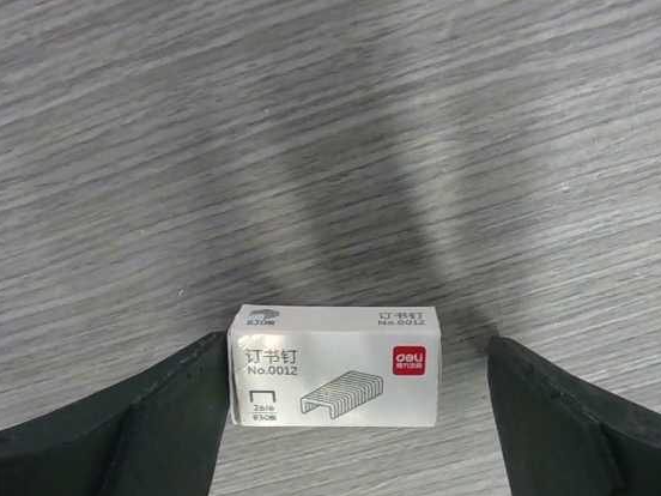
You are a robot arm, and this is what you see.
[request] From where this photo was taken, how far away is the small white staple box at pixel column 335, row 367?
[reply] 13.0cm
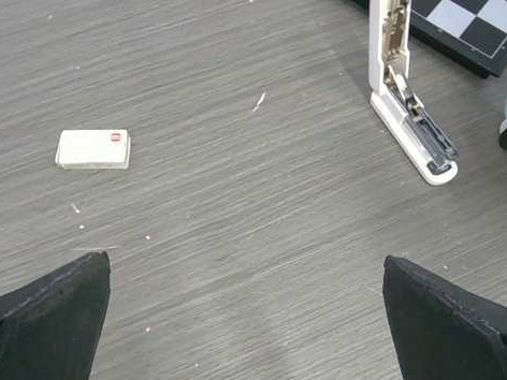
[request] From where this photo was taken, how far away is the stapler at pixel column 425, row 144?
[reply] 38.3cm
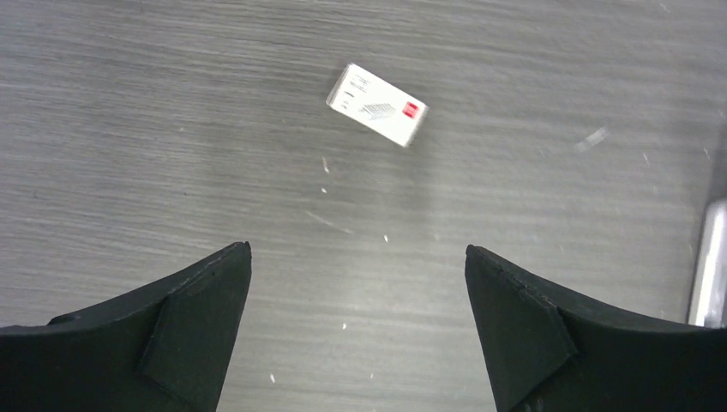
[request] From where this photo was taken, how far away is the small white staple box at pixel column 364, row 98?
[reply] 23.4cm
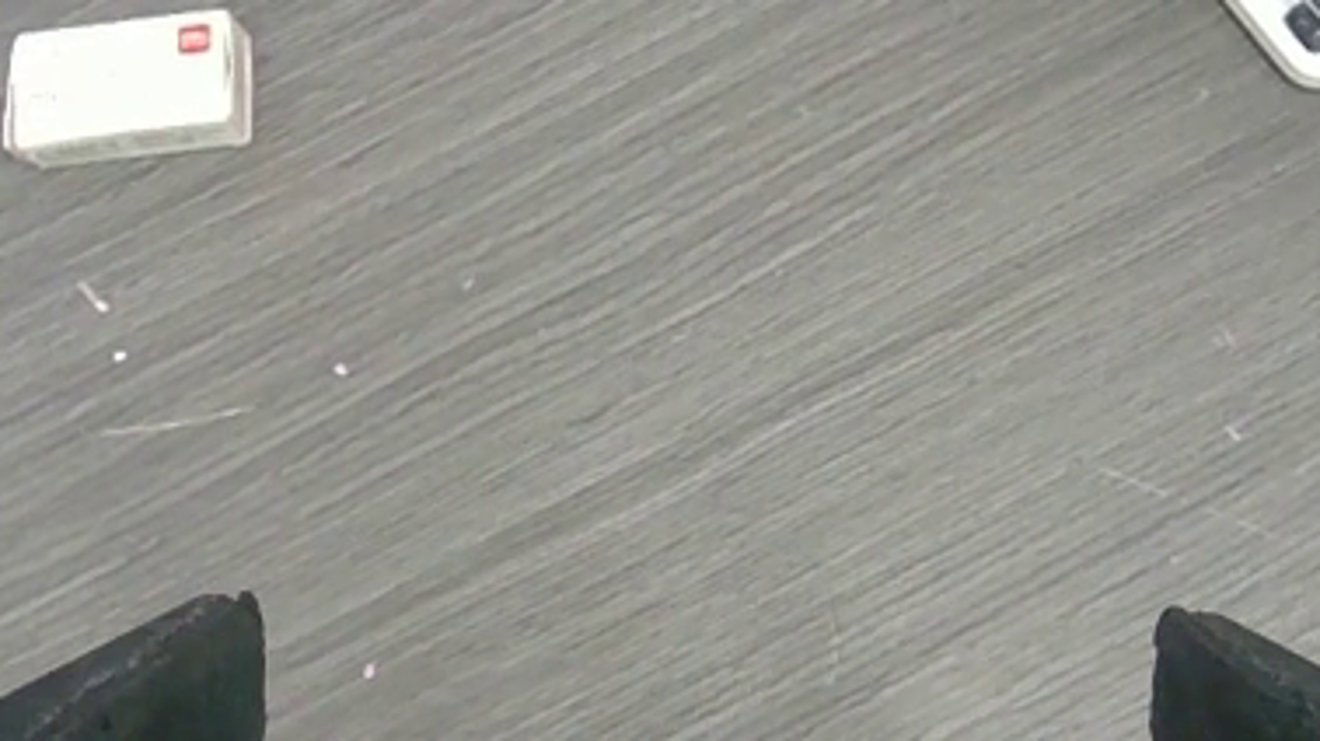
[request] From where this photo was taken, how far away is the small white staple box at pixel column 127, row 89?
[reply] 36.6cm
